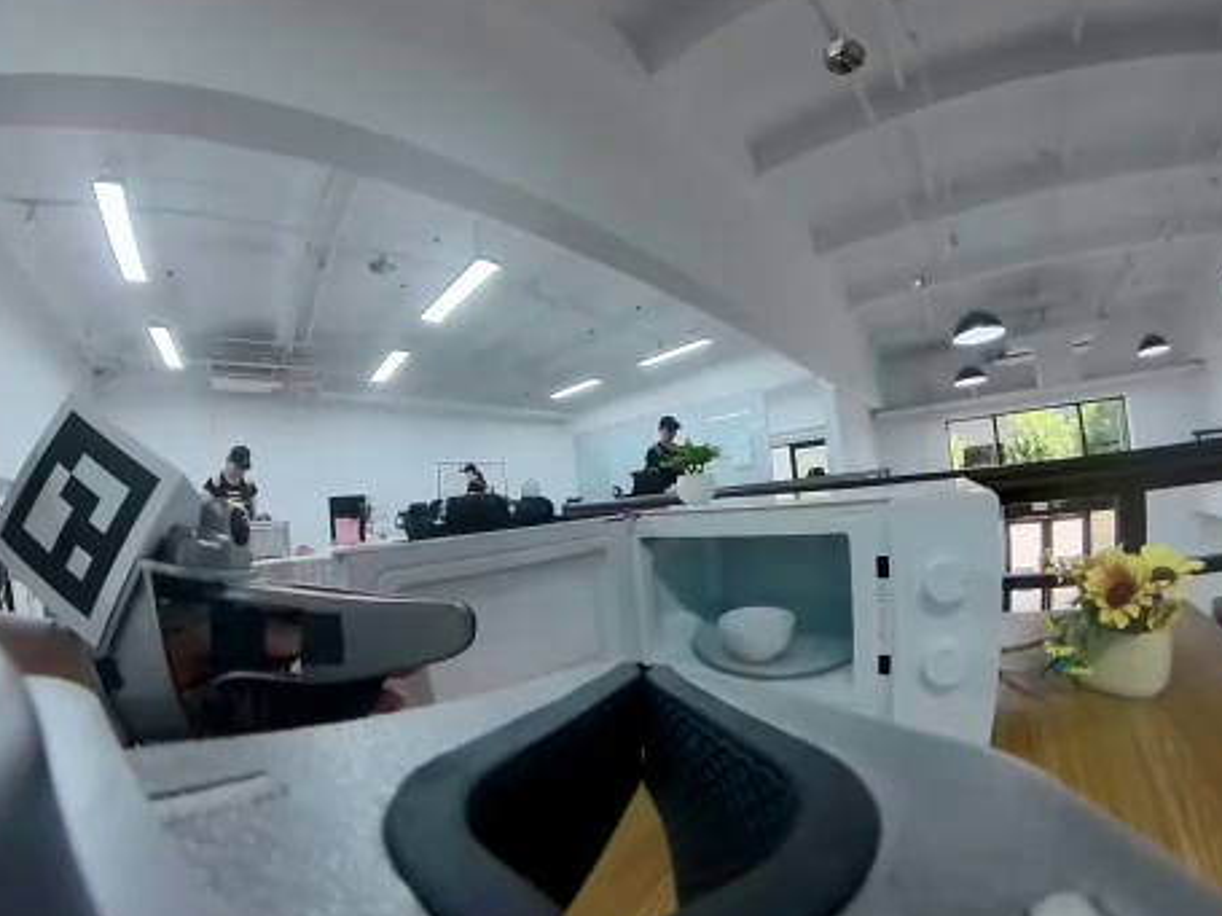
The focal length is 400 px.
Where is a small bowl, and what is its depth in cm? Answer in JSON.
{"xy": [756, 632], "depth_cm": 49.4}
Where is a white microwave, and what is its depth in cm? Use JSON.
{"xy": [887, 581], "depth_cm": 36.3}
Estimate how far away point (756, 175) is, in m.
2.85
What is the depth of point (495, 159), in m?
1.21
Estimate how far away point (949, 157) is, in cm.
248.4
